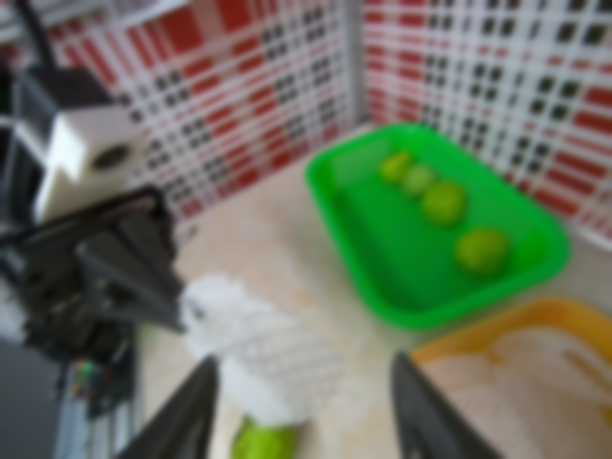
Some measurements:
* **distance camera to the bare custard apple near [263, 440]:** 28.4 centimetres
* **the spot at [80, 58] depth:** 45.9 centimetres
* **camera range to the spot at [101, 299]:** 17.3 centimetres
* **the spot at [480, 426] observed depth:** 28.2 centimetres
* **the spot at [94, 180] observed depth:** 12.7 centimetres
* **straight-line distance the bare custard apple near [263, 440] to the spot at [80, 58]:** 65.6 centimetres
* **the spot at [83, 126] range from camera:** 11.2 centimetres
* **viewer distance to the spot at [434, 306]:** 39.8 centimetres
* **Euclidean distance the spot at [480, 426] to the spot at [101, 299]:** 37.5 centimetres
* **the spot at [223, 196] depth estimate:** 75.6 centimetres
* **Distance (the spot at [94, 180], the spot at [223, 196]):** 64.8 centimetres
